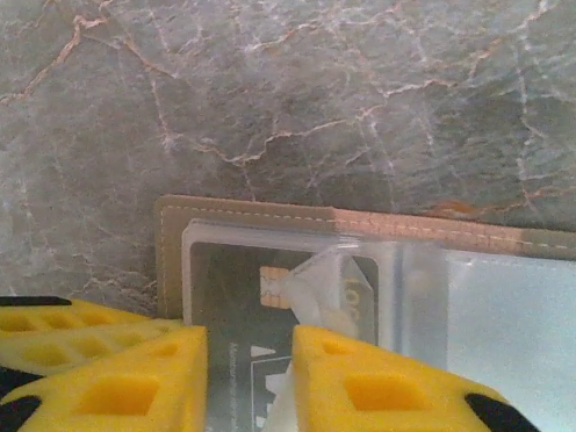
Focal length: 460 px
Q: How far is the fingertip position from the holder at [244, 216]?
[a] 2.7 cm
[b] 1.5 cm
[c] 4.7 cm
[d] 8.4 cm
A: [c] 4.7 cm
